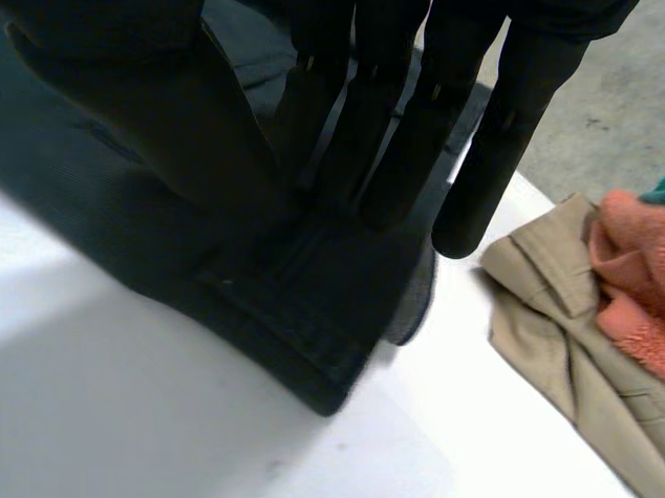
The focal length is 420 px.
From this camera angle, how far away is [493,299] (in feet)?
0.810

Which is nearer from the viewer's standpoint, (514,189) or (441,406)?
(441,406)

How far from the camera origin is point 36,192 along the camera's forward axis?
4.93 inches

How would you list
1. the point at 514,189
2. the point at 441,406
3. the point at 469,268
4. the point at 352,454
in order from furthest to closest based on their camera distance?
the point at 514,189
the point at 469,268
the point at 441,406
the point at 352,454

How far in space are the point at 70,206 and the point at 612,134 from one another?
0.621 metres

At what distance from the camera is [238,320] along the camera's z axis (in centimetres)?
12.8

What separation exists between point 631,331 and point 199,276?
0.609 ft

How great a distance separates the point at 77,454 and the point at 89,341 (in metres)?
0.028

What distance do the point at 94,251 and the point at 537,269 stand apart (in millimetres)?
211

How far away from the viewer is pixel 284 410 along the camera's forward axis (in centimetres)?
12.5

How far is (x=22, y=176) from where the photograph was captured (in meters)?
0.126

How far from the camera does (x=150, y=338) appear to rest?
11.7 centimetres

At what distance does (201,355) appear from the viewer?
0.398 ft

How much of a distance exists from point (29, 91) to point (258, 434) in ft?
0.481

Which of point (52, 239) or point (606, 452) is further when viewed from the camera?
point (606, 452)

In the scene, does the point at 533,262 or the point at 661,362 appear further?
the point at 533,262

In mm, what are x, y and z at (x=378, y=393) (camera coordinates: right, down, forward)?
(16, 52, 149)

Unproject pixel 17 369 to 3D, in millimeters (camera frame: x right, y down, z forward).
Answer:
(-73, 28, 95)

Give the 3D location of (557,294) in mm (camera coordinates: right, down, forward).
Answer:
(117, 23, 215)

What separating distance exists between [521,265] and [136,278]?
194 millimetres

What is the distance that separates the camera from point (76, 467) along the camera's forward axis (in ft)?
0.292

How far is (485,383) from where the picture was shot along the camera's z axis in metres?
0.188

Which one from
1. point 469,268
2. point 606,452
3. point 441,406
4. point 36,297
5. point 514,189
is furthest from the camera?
point 514,189
